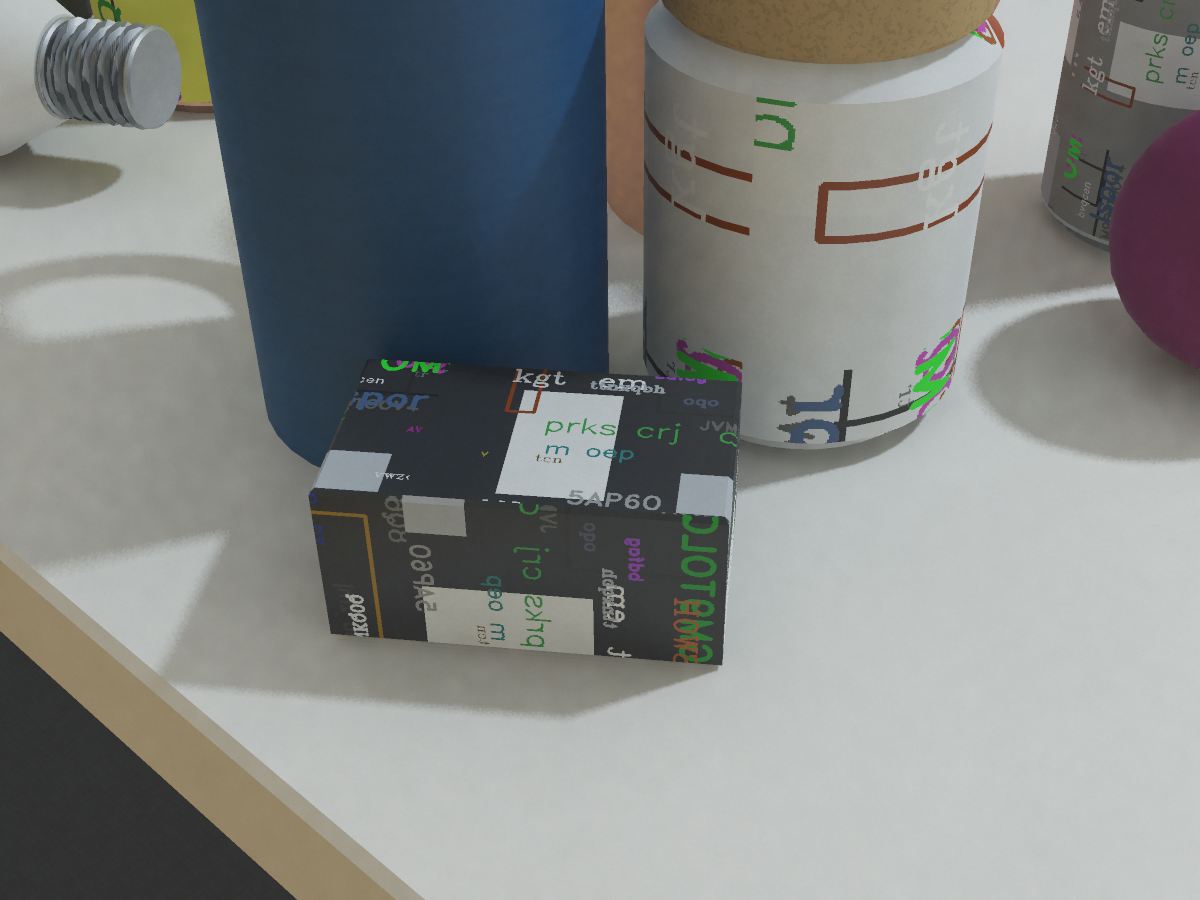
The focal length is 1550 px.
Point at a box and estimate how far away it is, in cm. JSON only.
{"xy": [531, 510], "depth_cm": 24.3}
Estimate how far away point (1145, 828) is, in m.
0.232
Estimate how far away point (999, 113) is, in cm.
42.6
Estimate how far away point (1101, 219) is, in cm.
35.9
